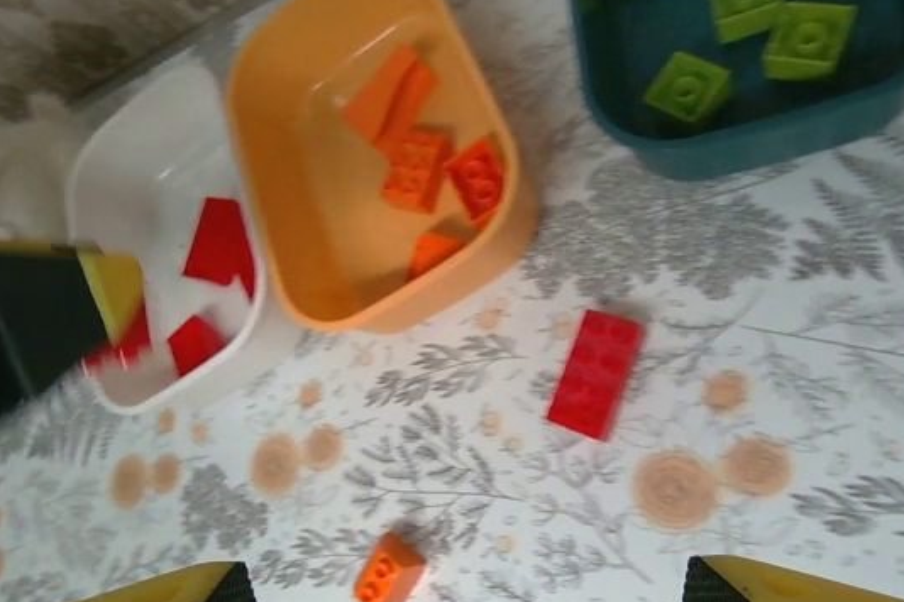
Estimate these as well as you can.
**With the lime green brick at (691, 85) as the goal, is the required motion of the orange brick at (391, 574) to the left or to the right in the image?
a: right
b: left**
a

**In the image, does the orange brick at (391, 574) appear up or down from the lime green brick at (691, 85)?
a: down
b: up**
a

